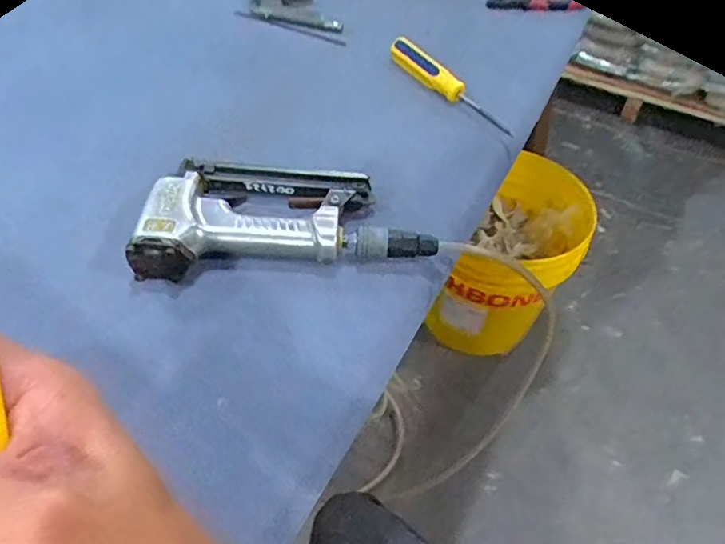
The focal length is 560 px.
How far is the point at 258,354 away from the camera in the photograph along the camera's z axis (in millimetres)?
427

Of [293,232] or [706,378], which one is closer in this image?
[293,232]

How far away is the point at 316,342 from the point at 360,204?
5.94 inches

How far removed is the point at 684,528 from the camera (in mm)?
1029

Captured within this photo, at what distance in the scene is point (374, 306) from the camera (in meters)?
0.474

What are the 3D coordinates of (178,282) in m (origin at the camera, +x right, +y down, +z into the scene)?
(-0.154, 0.009, 0.465)

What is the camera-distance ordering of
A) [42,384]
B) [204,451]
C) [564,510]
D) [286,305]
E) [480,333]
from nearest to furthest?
[42,384], [204,451], [286,305], [564,510], [480,333]

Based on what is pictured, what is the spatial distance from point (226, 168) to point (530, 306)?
0.731m

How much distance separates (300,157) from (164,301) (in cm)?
21.2

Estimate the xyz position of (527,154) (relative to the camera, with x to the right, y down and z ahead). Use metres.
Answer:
(0.309, -0.220, 1.037)

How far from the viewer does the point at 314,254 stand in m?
0.472

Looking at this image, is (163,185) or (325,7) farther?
(325,7)

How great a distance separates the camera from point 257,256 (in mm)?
474

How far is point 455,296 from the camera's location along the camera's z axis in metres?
1.150

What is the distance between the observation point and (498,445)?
1.100 metres

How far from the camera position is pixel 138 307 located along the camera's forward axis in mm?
443

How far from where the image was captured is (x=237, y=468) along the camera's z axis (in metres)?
0.371

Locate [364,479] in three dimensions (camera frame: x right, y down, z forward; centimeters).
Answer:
(0.3, 40.0, 107.2)

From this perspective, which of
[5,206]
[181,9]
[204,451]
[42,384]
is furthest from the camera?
[181,9]

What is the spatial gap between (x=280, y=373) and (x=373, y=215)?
0.606 ft

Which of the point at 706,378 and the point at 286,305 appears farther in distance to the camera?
the point at 706,378

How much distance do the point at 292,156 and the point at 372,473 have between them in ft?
2.391

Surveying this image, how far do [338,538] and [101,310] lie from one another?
335mm
